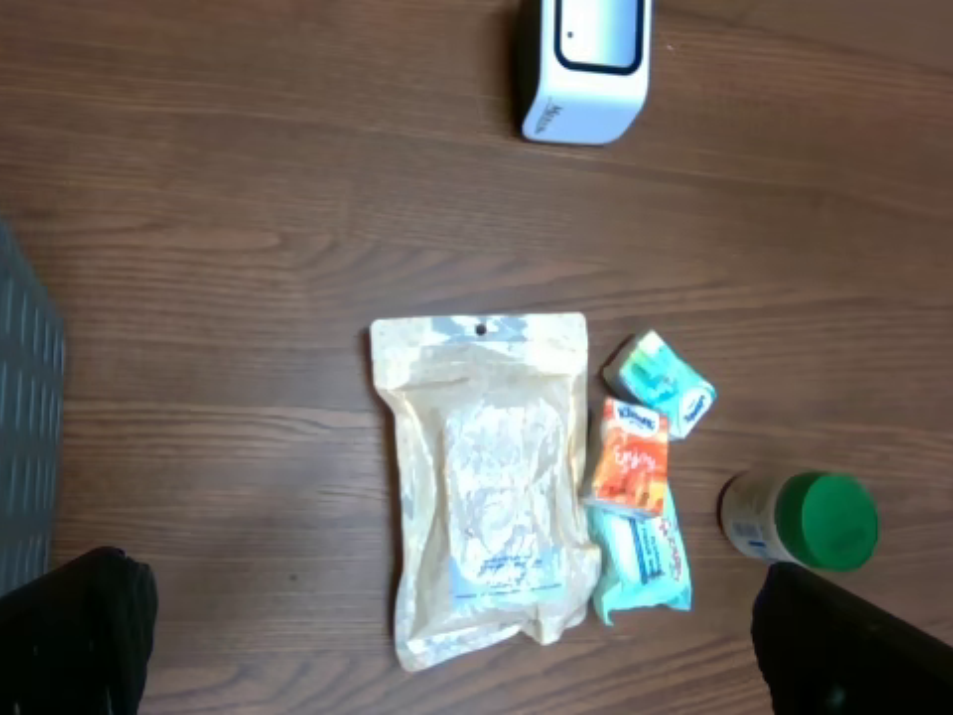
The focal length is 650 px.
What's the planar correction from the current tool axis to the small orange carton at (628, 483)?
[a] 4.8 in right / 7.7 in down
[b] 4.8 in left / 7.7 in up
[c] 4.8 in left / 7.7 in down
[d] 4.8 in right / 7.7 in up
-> a
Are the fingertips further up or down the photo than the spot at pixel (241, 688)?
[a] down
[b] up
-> b
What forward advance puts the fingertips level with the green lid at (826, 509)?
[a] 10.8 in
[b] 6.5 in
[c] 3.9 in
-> a
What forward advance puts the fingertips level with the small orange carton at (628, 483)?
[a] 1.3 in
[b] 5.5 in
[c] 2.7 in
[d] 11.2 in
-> d
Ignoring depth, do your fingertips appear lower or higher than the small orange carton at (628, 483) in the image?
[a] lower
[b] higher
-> a
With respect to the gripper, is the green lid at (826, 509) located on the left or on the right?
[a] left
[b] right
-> b
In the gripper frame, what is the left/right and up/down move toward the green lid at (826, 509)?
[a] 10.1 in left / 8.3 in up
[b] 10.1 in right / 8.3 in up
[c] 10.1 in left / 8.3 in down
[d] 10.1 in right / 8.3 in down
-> d
